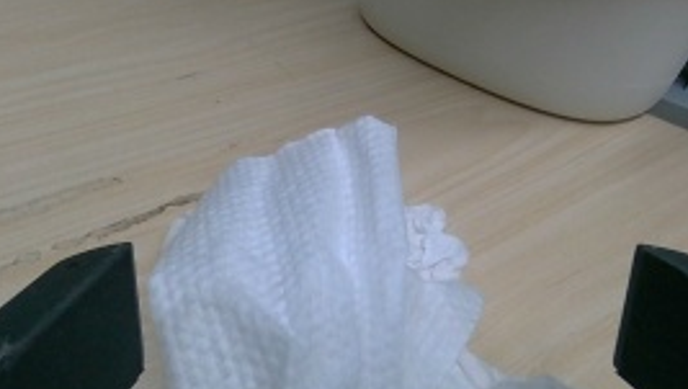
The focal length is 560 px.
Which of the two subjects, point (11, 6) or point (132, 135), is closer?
point (132, 135)

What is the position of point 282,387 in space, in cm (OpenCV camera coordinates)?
(-1.3, 4.1, 11.5)

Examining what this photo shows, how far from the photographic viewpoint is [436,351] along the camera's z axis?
0.148 m

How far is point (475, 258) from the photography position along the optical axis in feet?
0.670

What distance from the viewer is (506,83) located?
0.275m

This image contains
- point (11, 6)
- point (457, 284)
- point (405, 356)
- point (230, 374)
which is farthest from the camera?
point (11, 6)

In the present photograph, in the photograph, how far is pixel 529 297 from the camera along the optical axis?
0.193 meters

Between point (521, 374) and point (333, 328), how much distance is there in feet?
0.253

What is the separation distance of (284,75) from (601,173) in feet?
0.506

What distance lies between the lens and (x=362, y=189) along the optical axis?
153mm

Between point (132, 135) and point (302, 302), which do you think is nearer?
point (302, 302)

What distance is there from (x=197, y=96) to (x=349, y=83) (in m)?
0.074

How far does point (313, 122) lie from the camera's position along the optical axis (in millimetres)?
256

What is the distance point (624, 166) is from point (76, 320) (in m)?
0.245

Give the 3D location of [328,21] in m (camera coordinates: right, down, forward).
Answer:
(-0.009, -0.099, 0.329)

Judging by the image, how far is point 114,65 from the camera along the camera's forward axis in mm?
275

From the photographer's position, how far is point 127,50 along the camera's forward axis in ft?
0.940
